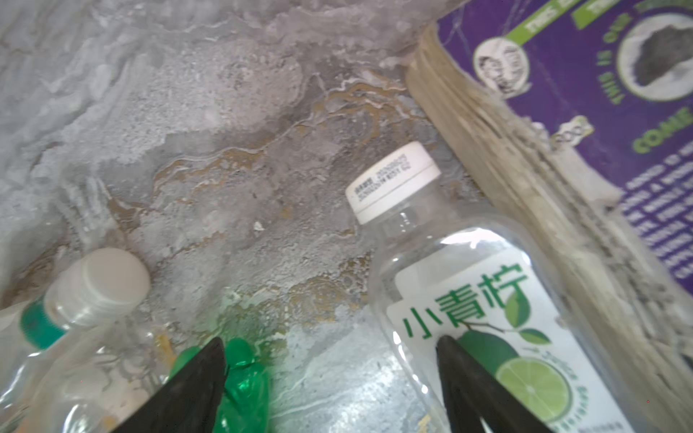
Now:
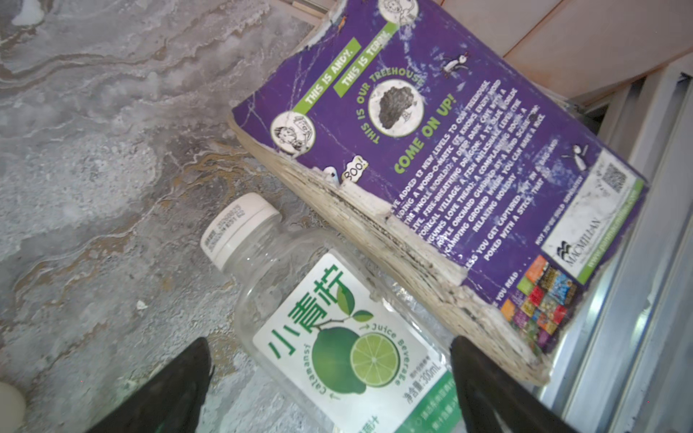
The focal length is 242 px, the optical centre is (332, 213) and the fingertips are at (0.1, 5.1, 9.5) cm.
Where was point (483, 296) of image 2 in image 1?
out of view
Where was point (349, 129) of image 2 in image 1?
[578, 77]
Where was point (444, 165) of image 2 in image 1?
out of view
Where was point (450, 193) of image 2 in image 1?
out of view
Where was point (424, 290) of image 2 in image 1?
[622, 315]
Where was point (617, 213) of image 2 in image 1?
out of view
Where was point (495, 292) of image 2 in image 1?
out of view
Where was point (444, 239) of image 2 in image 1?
[680, 259]
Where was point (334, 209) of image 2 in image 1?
[526, 179]
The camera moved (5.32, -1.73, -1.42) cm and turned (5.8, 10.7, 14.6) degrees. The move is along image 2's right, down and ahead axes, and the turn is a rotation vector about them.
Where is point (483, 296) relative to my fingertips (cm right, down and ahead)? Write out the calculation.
Same point in image 1: out of view, so can't triangulate
Depth by eye ≈ 12.1 cm
Right of the camera ≈ 7.6 cm
Down from the camera ≈ 3.9 cm
Offset = (right, down, depth) - fingertips = (7.6, 3.9, 12.1) - (0.1, 5.1, 9.5) = (7.5, -1.2, 2.6) cm
Between the fingers? no
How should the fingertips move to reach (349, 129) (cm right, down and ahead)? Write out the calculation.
Same point in image 1: (578, 77)
Lens distortion: small
Without the rotation = (578, 77) rotated by (-5.8, -10.7, -14.6) degrees = (461, 81)
Shift in x = 461 - 349 = 112 px
Pixels from centre = 461 - 332 = 129 px
Depth = (focal length · move right - pixels from centre · move ahead) / shift = (242 · 5.32 - 129 · (-1.42)) / 112 = (1287.44 - (-183.18)) / 112 = 1470.62 / 112 = 13.1 cm
Right of the camera ≈ 0.9 cm
Down from the camera ≈ -4.2 cm
Offset = (right, down, depth) - fingertips = (0.9, -4.2, 13.1) - (0.1, 5.1, 9.5) = (0.8, -9.3, 3.6) cm
Between the fingers? no
